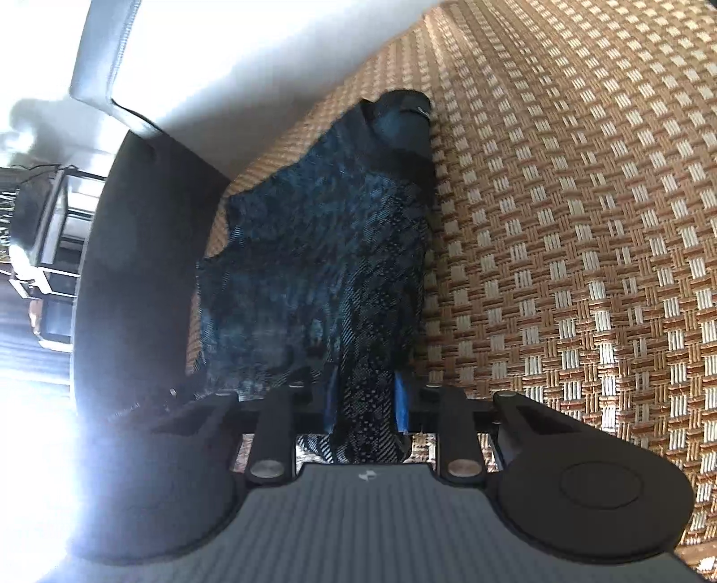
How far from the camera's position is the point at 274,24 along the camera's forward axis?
0.996 ft

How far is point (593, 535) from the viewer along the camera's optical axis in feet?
0.113

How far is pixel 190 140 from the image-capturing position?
1.576ft

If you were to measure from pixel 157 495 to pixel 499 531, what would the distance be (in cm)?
5.9

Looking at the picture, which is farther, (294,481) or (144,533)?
(294,481)

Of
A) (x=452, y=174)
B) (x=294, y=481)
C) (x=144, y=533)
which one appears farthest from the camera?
(x=452, y=174)

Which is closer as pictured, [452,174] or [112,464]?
[112,464]

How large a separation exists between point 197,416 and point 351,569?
6.0 cm

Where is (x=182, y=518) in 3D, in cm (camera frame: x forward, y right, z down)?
(4.1, -3.1, 3.5)

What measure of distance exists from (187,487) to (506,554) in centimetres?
5.5

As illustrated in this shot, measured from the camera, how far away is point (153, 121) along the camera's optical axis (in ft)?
1.406

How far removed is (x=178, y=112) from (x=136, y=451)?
571mm

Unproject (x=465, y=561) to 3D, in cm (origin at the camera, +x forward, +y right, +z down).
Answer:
(3.6, 1.4, 3.7)

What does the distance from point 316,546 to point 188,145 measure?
25.04 inches

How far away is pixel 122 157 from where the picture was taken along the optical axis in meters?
0.431

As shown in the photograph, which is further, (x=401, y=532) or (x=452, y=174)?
(x=452, y=174)

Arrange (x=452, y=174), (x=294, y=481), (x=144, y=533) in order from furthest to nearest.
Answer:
(x=452, y=174), (x=294, y=481), (x=144, y=533)

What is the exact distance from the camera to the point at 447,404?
0.089m

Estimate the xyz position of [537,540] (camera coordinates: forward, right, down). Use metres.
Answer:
(0.038, 0.027, 0.037)

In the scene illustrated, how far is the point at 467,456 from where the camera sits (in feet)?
0.206

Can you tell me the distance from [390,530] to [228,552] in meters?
0.026

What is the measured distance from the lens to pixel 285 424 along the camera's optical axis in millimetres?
76

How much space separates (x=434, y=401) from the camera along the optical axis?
95 mm
